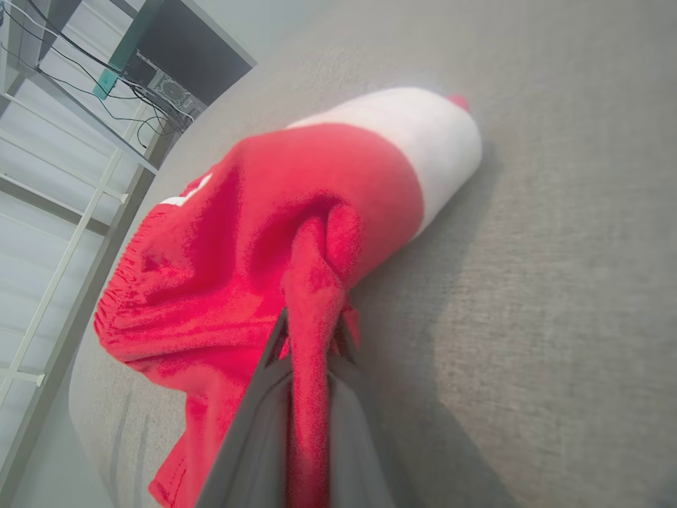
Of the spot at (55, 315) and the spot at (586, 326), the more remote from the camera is the spot at (55, 315).
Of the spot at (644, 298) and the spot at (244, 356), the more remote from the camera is the spot at (244, 356).
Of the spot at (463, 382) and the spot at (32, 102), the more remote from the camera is the spot at (32, 102).
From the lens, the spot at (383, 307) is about 124 mm away.
